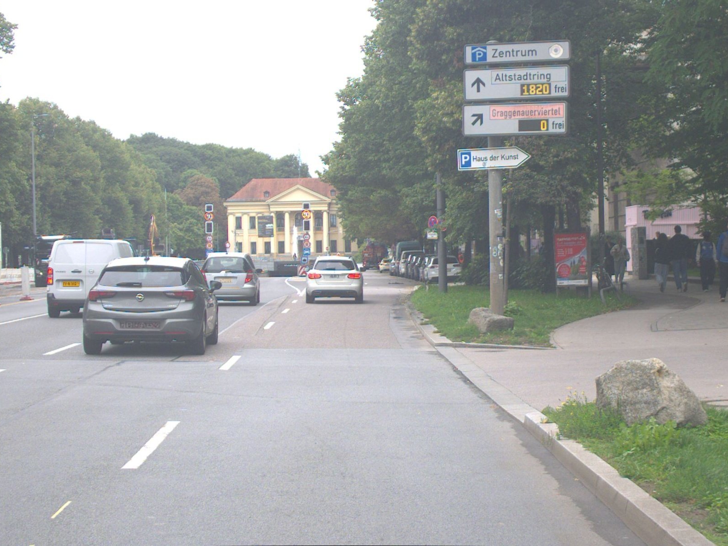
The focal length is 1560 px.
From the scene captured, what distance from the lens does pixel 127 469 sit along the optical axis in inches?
435

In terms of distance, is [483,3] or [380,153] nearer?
[483,3]

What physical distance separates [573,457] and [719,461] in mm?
1399

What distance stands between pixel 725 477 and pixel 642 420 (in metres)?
2.18

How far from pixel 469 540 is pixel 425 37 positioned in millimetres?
35414

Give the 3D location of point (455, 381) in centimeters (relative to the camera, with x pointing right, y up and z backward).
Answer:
(112, -132, -1907)

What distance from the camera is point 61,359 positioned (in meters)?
23.0

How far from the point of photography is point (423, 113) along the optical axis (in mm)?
42499

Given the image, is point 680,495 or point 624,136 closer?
point 680,495

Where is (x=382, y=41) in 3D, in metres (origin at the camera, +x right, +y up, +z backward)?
(0.63, 7.79, -52.81)

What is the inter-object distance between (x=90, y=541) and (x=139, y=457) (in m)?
3.47

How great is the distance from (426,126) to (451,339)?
16.5m

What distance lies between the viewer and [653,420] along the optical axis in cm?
1145

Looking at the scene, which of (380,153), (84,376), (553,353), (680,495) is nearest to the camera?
(680,495)

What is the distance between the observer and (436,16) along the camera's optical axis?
3614 centimetres

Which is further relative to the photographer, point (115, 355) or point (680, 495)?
point (115, 355)

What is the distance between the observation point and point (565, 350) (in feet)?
78.7

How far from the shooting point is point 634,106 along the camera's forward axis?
4204cm

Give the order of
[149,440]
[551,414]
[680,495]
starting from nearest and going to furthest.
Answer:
[680,495] < [149,440] < [551,414]

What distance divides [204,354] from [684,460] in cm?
1305

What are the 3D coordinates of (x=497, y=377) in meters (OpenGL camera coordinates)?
(1.64, -1.29, -19.29)

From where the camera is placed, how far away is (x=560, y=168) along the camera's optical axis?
2993 cm

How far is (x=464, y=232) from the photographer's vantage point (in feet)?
132
